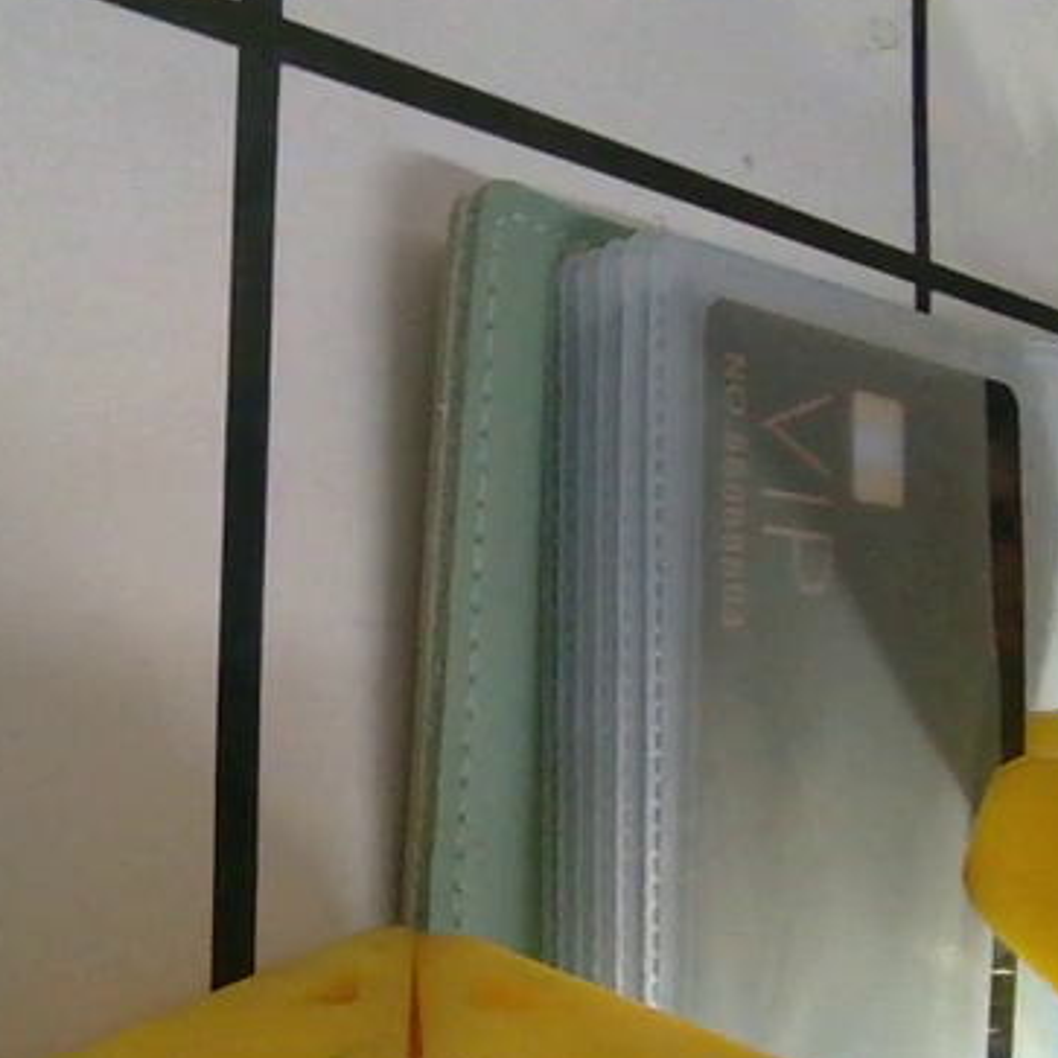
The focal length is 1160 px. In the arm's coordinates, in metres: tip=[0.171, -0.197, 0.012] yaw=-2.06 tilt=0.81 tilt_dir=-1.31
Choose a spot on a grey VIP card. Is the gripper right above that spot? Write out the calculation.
Grey VIP card: pixel (837, 709)
Spot straight below the gripper: (375, 975)
Error right in the picture: about 0.042 m
Error up in the picture: about 0.021 m
Picture right, in the arm's axes = (cos(yaw), sin(yaw)) = (cos(-2.06), sin(-2.06)) = (-0.470, -0.883)
Picture up, in the arm's axes = (-sin(yaw), cos(yaw)) = (0.883, -0.470)
Move = error right * picture right + error up * picture up = 0.042 * (-0.470, -0.883) + 0.021 * (0.883, -0.470) = (-0.001, -0.047) m
Target = tip + move = (0.171, -0.197) + (-0.001, -0.047) = (0.170, -0.244) m
Distance to move = sqrt((-0.001)^2 + (-0.047)^2) = 0.047 m
Lined up (within 0.02 m)? 0.047 >= 0.02, so no
